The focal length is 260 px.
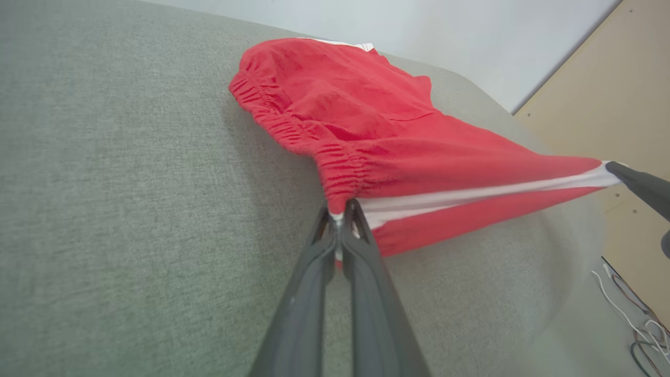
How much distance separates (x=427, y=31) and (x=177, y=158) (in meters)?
0.765

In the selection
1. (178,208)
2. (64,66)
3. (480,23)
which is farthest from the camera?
(480,23)

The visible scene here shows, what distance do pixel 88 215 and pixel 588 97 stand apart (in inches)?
60.33

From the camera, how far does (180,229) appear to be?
0.440 feet

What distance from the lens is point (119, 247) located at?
11.9 centimetres

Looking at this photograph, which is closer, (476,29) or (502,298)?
(502,298)

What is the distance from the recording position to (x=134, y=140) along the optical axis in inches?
5.92

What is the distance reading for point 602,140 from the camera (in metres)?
0.998

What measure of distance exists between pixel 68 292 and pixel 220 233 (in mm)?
66

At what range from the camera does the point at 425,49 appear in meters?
0.724

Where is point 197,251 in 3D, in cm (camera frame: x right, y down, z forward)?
(-7.1, 2.7, 13.2)

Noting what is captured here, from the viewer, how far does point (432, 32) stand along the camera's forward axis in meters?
0.688

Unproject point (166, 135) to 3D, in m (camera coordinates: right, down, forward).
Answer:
(-0.107, -0.041, 0.160)

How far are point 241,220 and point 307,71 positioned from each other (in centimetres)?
14.7

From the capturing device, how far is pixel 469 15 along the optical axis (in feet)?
2.273

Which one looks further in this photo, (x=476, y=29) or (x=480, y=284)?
(x=476, y=29)

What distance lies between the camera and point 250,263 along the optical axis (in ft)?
0.460

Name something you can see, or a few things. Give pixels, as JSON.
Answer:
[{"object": "garment", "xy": [335, 136]}]
